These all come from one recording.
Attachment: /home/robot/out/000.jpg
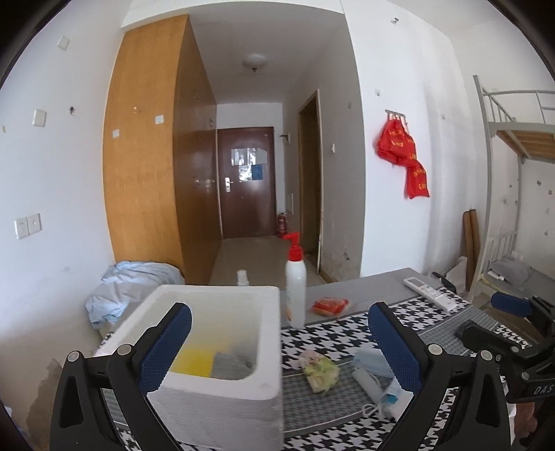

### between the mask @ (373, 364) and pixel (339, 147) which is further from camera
pixel (339, 147)

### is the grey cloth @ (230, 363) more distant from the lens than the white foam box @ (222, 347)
nope

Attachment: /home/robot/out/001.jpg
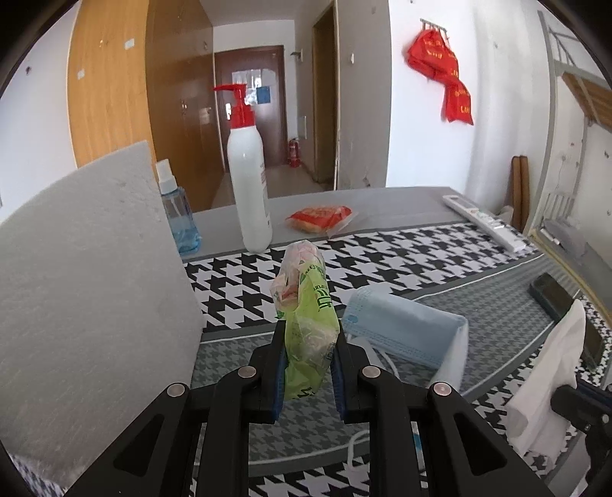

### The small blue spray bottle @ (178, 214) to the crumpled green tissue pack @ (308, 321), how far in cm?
about 24.9 centimeters

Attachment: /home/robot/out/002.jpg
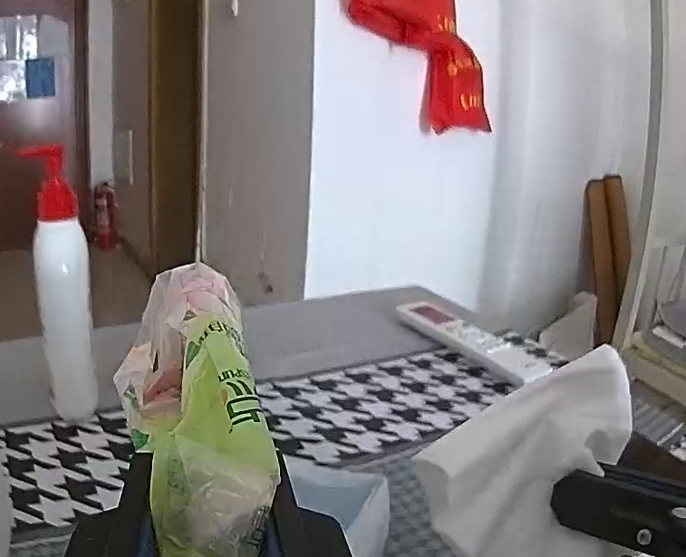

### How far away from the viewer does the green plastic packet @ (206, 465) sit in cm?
about 8.7 centimeters

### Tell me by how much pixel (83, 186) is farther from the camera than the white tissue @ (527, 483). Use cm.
about 334.9 centimeters

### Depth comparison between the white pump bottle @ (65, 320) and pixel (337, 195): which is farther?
pixel (337, 195)

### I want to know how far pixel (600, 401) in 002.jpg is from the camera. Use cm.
about 18.9 centimeters

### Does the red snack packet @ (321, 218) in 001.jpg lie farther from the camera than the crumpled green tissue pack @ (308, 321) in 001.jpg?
yep

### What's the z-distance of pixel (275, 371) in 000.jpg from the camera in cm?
about 14.3 centimeters

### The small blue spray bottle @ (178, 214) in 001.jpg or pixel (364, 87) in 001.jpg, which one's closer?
the small blue spray bottle @ (178, 214) in 001.jpg

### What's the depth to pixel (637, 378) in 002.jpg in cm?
about 141.2 centimeters

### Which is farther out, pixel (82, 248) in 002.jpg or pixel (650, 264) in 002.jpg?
pixel (650, 264) in 002.jpg

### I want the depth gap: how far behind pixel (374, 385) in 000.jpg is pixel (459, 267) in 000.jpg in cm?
about 126.5 centimeters

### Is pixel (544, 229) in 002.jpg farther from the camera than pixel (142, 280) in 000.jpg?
yep

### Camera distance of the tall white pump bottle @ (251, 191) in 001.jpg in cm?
about 23.7 centimeters

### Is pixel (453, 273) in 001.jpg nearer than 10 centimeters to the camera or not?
nope

